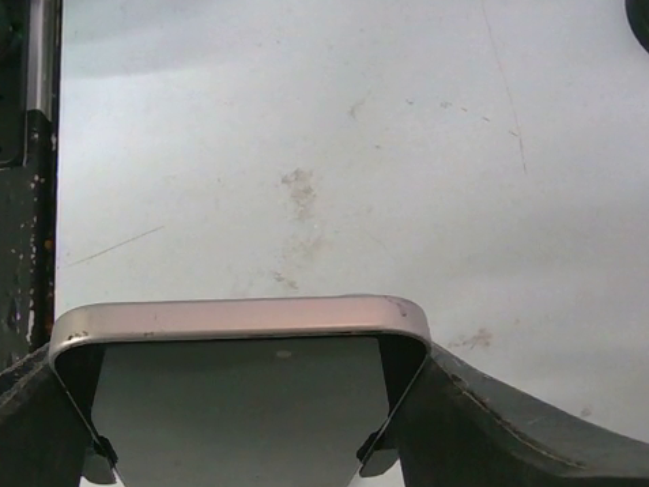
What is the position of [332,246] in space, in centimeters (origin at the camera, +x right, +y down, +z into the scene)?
(0.4, 0.2, 38.0)

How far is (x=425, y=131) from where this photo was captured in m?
0.405

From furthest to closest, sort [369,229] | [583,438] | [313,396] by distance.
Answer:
[369,229] → [313,396] → [583,438]

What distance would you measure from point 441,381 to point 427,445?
0.59 inches

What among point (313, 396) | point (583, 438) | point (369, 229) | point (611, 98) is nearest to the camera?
point (583, 438)

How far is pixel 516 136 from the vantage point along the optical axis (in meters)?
0.407

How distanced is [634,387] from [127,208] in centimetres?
33.1

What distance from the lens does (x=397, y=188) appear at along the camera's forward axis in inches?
15.48

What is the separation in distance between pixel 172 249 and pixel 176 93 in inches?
4.46

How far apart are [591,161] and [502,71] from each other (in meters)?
0.083

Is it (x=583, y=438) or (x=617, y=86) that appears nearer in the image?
(x=583, y=438)

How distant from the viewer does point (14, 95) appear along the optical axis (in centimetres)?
38.6

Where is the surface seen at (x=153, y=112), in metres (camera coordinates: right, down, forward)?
(-0.120, -0.092, 0.399)

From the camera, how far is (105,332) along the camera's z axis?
0.102m

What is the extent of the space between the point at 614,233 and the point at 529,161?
0.068 metres

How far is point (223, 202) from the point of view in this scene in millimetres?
384

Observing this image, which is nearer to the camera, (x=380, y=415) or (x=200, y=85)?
(x=380, y=415)

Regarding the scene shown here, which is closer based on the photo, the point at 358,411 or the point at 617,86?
the point at 358,411

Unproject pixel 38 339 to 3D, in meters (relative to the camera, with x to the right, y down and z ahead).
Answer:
(-0.184, 0.062, 0.355)

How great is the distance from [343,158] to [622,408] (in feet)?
0.738

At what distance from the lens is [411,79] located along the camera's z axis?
0.414 m

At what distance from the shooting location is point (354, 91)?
41.0 centimetres

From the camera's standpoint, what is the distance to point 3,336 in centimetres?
35.0
